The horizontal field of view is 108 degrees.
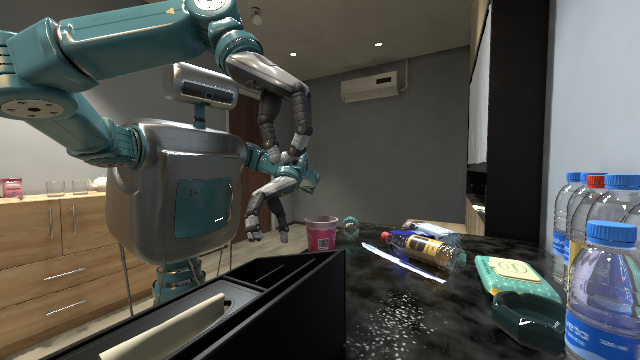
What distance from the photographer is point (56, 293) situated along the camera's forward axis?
4.462 ft

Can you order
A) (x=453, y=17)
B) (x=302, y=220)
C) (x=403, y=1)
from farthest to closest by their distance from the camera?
(x=302, y=220)
(x=453, y=17)
(x=403, y=1)

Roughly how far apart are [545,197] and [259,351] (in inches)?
36.96

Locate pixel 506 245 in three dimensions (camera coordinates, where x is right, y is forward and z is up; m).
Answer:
(0.582, 0.731, -0.204)

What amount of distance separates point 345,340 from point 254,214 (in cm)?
24.3

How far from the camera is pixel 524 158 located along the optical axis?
0.782 metres

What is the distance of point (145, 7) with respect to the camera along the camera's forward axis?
1.017 feet

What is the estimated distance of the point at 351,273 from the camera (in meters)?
0.538

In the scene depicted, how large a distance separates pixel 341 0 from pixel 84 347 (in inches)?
103.12

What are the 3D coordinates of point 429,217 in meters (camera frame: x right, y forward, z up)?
(1.478, 3.160, -0.506)

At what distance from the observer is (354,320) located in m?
0.372

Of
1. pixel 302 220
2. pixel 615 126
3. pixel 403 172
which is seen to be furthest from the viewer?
pixel 302 220

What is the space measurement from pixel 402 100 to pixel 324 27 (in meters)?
1.435

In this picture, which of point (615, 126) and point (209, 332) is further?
point (615, 126)

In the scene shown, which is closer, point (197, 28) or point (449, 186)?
point (197, 28)

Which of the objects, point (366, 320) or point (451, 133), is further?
point (451, 133)

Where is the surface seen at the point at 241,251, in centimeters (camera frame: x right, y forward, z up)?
(-94.2, 281.1, -85.8)

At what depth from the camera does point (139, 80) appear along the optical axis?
6.846ft

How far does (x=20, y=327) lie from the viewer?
1.247 meters

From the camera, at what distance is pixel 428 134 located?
312.2cm

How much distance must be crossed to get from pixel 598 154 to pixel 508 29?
554mm

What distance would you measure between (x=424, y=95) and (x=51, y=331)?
3.996 m

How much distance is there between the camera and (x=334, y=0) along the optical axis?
2103 mm
